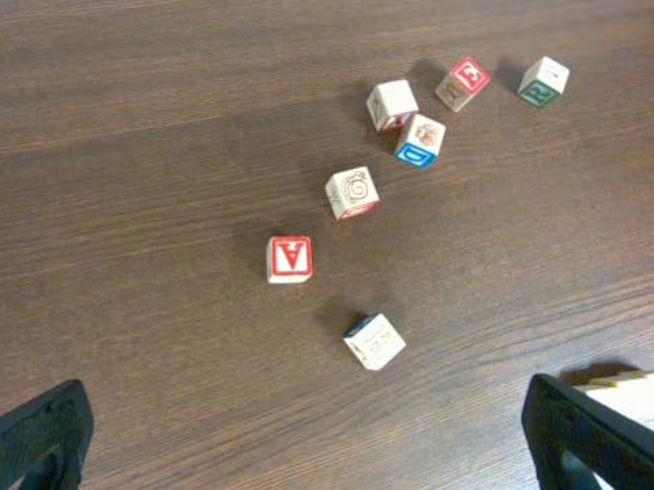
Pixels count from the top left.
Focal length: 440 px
[request] The green-marked cube @ x=542, y=78 to point x=278, y=248, how far? I need it in cm.
[reply] 31.0 centimeters.
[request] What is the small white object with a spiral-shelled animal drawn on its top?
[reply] It is a toy block with a picture of a snail on it.
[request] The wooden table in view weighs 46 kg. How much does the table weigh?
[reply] 46 kg
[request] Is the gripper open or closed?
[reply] It is open.
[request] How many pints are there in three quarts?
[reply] Six pints
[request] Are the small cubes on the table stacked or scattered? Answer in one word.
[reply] Scattered
